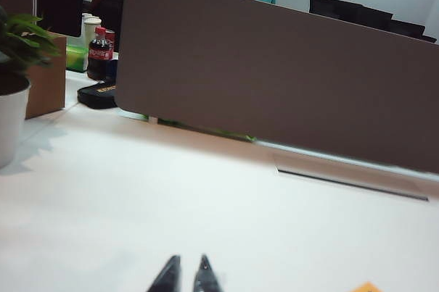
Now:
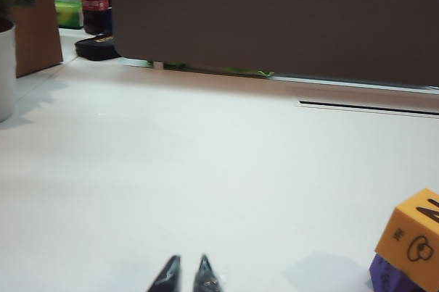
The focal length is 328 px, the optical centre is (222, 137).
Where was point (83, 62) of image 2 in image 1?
[83, 109]
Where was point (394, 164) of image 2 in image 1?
[355, 242]
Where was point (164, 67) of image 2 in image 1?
[158, 122]
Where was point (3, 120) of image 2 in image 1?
[3, 166]
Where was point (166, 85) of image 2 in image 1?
[158, 140]
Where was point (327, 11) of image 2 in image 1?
[309, 92]
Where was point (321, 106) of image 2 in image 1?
[296, 177]
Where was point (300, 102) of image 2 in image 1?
[278, 170]
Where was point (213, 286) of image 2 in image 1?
on the gripper
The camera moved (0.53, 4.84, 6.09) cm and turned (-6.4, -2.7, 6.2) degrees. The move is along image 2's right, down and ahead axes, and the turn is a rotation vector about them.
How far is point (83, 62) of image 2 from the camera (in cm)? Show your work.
Same point in image 1: (83, 109)
Lens distortion: small
With the camera's turn undone = (83, 109) rotated by (6.4, 2.7, -6.2) degrees = (95, 87)
Shift in y = 87 - 62 = 25 px
Pixels from centre = 87 - 137 = -50 px
Depth = (focal length × move down - pixels from centre × move ahead) / shift = (328 × 4.84 - (-50) × 6.09) / 25 = (1587.52 - (-304.5)) / 25 = 1892.02 / 25 = 75.7 cm
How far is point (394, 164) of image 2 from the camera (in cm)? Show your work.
Same point in image 1: (355, 242)
Lens distortion: small
With the camera's turn undone = (355, 242) rotated by (6.4, 2.7, -6.2) degrees = (378, 189)
Shift in y = 189 - 164 = 25 px
Pixels from centre = 189 - 137 = 52 px
Depth = (focal length × move down - pixels from centre × move ahead) / shift = (328 × 4.84 - 52 × 6.09) / 25 = (1587.52 - 316.68) / 25 = 1270.84 / 25 = 50.8 cm
